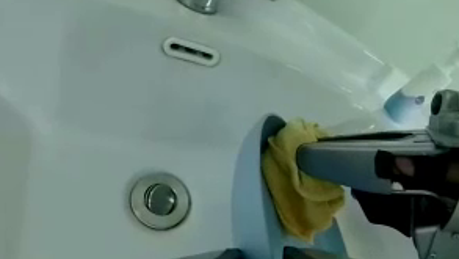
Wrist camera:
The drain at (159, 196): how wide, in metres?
0.062 metres
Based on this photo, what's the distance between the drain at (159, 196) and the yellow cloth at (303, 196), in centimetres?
14.7 centimetres
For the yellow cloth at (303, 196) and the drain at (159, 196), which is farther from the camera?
the drain
